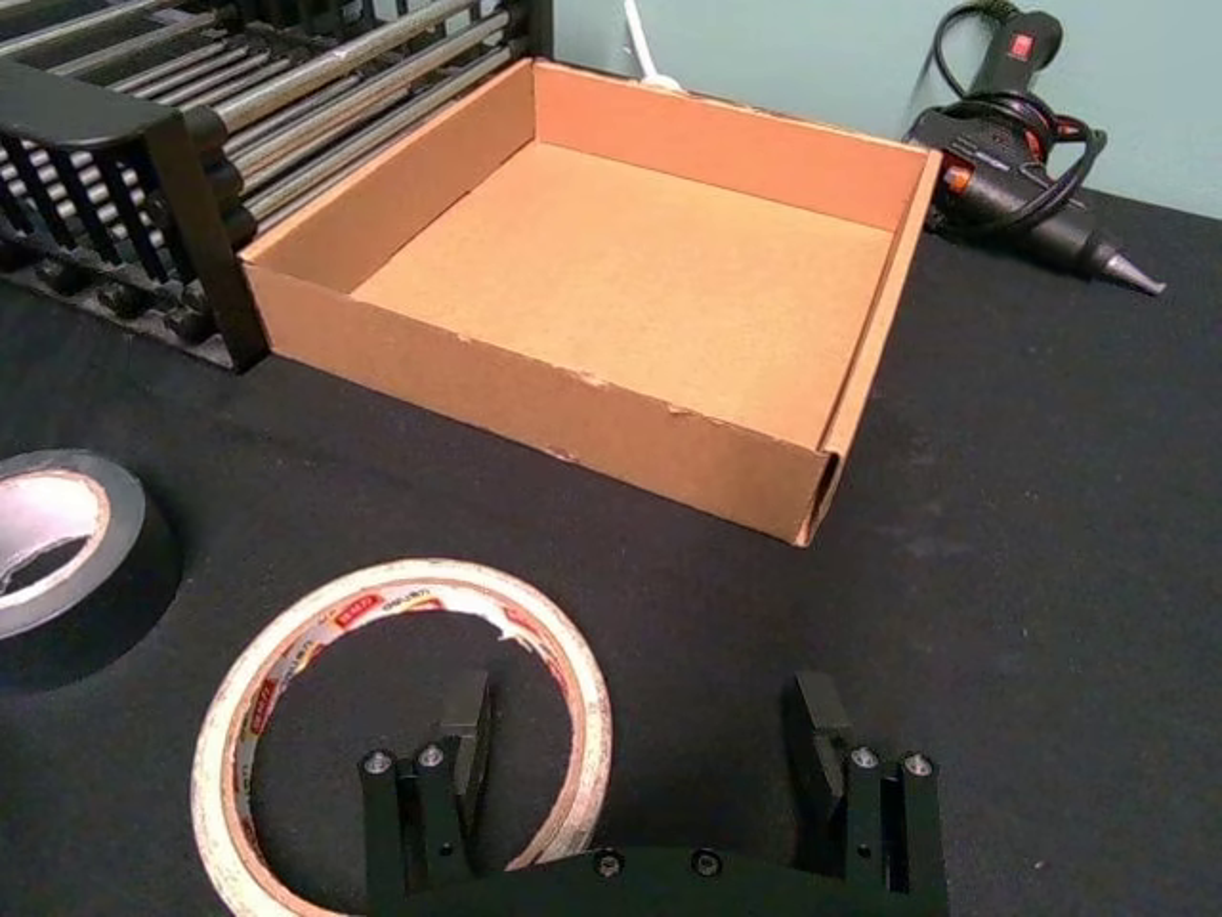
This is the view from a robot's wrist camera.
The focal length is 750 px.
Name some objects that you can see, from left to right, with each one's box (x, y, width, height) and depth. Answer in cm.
black metal roller rack: [0, 0, 552, 371]; 19.8 cm
gray duct tape roll: [0, 451, 181, 237]; 17.6 cm
masking tape roll: [191, 560, 420, 357]; 17.1 cm
brown cardboard box: [244, 61, 694, 483]; 29.8 cm
black corded power tool: [905, 0, 260, 296]; 32.2 cm

